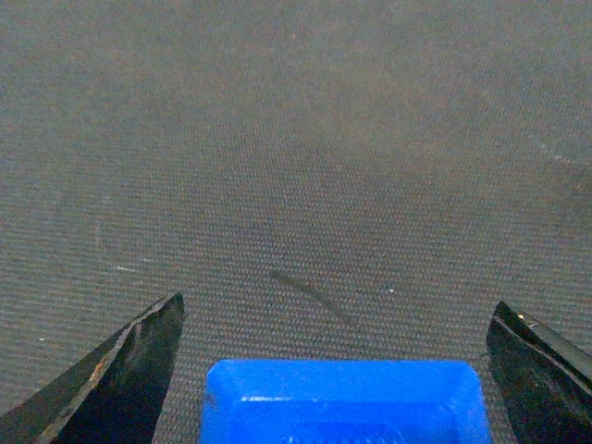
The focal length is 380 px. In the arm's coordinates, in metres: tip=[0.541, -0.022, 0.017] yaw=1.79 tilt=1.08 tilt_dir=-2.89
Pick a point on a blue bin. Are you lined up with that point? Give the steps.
Blue bin: at (257, 401)
Going straight down, the gripper lands at: (338, 345)
Error right in the image ≈ -0.017 m
Error up in the image ≈ -0.023 m
Image right, in the arm's axes = (cos(yaw), sin(yaw)) = (cos(1.79), sin(1.79)) = (-0.217, 0.976)
Image up, in the arm's axes = (-sin(yaw), cos(yaw)) = (-0.976, -0.217)
Move = error right * image right + error up * image up = -0.017 * (-0.217, 0.976) + (-0.023) * (-0.976, -0.217) = (0.026, -0.012) m
Goal = tip + move = (0.541, -0.022) + (0.026, -0.012) = (0.567, -0.034) m
Length of the move = sqrt(0.026^2 + (-0.012)^2) = 0.029 m
Lined up (within 0.02 m)? 0.029 >= 0.02, so no
